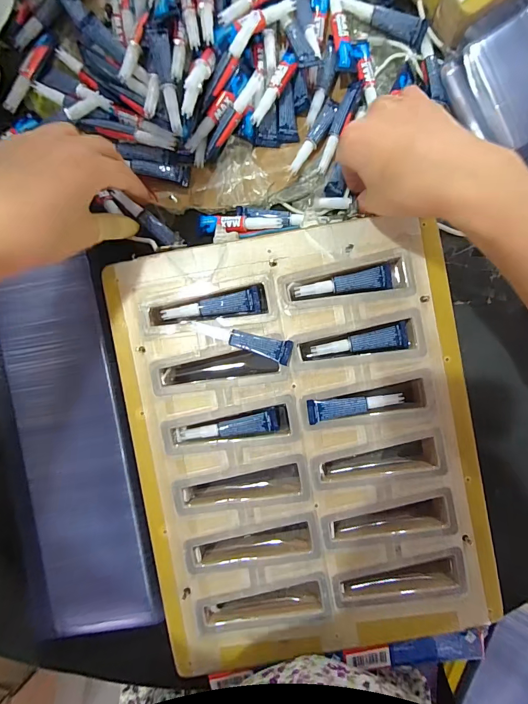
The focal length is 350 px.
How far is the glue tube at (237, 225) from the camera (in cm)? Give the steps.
Edges: (198, 224), (283, 224)
True size ≈ 7.4 cm
Apparent size = 283 - 198 = 85 px
Depth = focal length * true size / apparent size = 350 * 7.4 / 85 = 30.5 cm
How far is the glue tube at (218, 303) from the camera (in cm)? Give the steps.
Edges: (159, 319), (263, 298)
True size ≈ 8.6 cm
Apparent size = sqrt((263 - 159)^2 + (319 - 298)^2) = 106 px
Depth = focal length * true size / apparent size = 350 * 8.6 / 106 = 28.4 cm
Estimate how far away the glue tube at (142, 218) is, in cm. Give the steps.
Edges: (109, 191), (179, 246)
True size ≈ 7.9 cm
Apparent size = sqrt((179 - 109)^2 + (246 - 191)^2) = 89 px
Depth = focal length * true size / apparent size = 350 * 7.9 / 89 = 31.1 cm
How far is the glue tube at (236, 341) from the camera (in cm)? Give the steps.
Edges: (191, 326), (293, 349)
True size ≈ 8.3 cm
Apparent size = sqrt((293 - 191)^2 + (349 - 326)^2) = 105 px
Depth = focal length * true size / apparent size = 350 * 8.3 / 105 = 27.7 cm
